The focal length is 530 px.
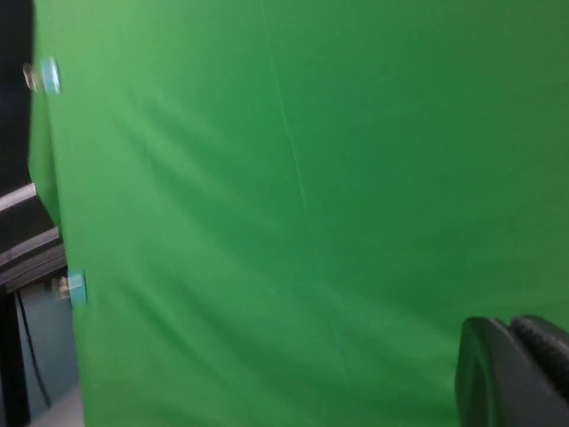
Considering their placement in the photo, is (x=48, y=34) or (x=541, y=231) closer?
(x=541, y=231)

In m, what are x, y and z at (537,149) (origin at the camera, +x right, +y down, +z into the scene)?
(0.316, -0.080, 0.667)

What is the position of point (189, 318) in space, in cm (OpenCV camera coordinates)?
(-11.8, 13.1, 67.1)

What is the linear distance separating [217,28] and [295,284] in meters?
0.35

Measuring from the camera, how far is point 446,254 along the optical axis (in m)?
0.67

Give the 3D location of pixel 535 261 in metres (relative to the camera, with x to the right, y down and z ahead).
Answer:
(0.311, 0.060, 0.660)

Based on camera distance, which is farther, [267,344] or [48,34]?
[48,34]

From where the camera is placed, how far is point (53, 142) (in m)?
0.72

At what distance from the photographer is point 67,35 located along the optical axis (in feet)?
2.38

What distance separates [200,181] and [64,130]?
0.20m

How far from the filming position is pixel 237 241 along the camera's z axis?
0.68 meters

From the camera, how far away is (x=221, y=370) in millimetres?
665

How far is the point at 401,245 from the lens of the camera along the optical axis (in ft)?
2.19

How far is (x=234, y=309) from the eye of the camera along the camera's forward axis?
670 mm

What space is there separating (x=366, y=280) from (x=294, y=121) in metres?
0.22

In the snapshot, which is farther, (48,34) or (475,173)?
(48,34)

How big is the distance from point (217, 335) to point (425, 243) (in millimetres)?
284

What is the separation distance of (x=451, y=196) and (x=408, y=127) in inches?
4.05

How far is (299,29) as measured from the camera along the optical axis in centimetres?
69.4

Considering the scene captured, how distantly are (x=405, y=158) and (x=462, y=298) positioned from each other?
0.19 metres

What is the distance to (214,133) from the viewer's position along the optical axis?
692mm
